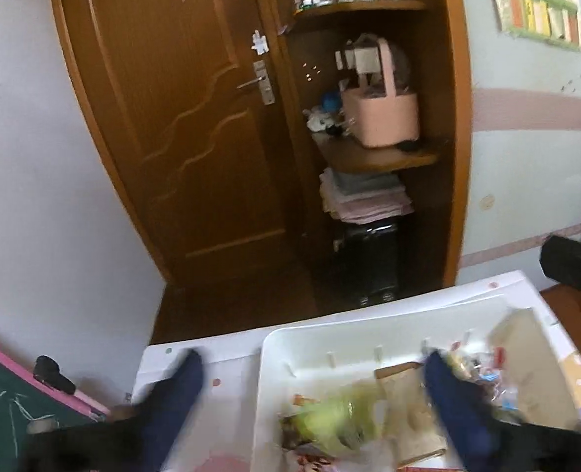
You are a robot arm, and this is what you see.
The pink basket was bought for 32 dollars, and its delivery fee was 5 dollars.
i need the depth for the metal handle at (265, 87)
(Unit: mm) Answer in a sentence. The metal handle at (265, 87) lies at roughly 1121 millimetres from the camera.
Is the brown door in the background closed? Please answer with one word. Yes
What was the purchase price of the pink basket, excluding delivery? 32 dollars
Find the depth of the door at (174, 134). (Unit: mm) Answer in a sentence. The photo places the door at (174, 134) at a depth of 1198 millimetres.
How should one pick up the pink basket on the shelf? Lift it gently by its upright handle, keeping it level so that its contents do not spill.
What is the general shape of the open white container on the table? Rectangular, like a box
Along the viewing direction, how far away is point (393, 231)? (Unit: mm) Answer in a sentence. The range from the camera to point (393, 231) is 1047 millimetres.
